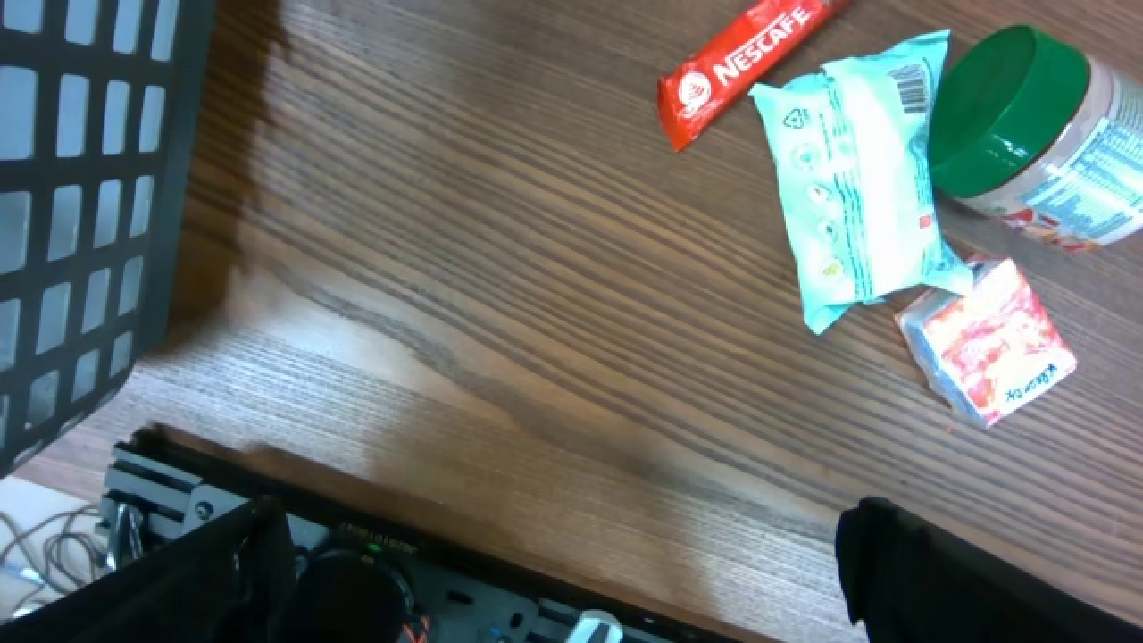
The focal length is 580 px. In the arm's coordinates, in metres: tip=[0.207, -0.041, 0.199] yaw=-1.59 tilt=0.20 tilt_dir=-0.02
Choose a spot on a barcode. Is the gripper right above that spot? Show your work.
Barcode: at (911, 77)
Spot straight below the gripper: (571, 284)
Error right in the picture ≈ 0.143 m
Error up in the picture ≈ 0.097 m
Picture right, in the arm's axes = (cos(yaw), sin(yaw)) = (cos(-1.59), sin(-1.59)) = (-0.019, -1.000)
Picture up, in the arm's axes = (-sin(yaw), cos(yaw)) = (1.000, -0.019)
Move = error right · picture right + error up · picture up = 0.143 · (-0.019, -1.000) + 0.097 · (1.000, -0.019) = (0.094, -0.145) m
New position = tip + move = (0.207, -0.041) + (0.094, -0.145) = (0.301, -0.186) m
Distance to move = √(0.094² + (-0.145)²) = 0.173 m
Lined up (within 0.02 m)? 0.173 ≥ 0.02, so no
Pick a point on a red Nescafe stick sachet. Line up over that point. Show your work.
Red Nescafe stick sachet: at (711, 79)
Spot straight below the gripper: (571, 284)
Error right in the picture ≈ 0.063 m
Error up in the picture ≈ 0.098 m
Picture right, in the arm's axes = (cos(yaw), sin(yaw)) = (cos(-1.59), sin(-1.59)) = (-0.019, -1.000)
Picture up, in the arm's axes = (-sin(yaw), cos(yaw)) = (1.000, -0.019)
Move = error right · picture right + error up · picture up = 0.063 · (-0.019, -1.000) + 0.098 · (1.000, -0.019) = (0.097, -0.065) m
New position = tip + move = (0.207, -0.041) + (0.097, -0.065) = (0.304, -0.106) m
Distance to move = √(0.097² + (-0.065)²) = 0.117 m
Lined up before moving (within 0.02 m)? 0.117 ≥ 0.02, so no
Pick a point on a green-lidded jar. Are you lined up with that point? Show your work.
Green-lidded jar: at (1038, 109)
Spot straight below the gripper: (571, 284)
Error right in the picture ≈ 0.174 m
Error up in the picture ≈ 0.081 m
Picture right, in the arm's axes = (cos(yaw), sin(yaw)) = (cos(-1.59), sin(-1.59)) = (-0.019, -1.000)
Picture up, in the arm's axes = (-sin(yaw), cos(yaw)) = (1.000, -0.019)
Move = error right · picture right + error up · picture up = 0.174 · (-0.019, -1.000) + 0.081 · (1.000, -0.019) = (0.078, -0.176) m
New position = tip + move = (0.207, -0.041) + (0.078, -0.176) = (0.285, -0.217) m
Distance to move = √(0.078² + (-0.176)²) = 0.193 m
Lined up (within 0.02 m)? 0.193 ≥ 0.02, so no
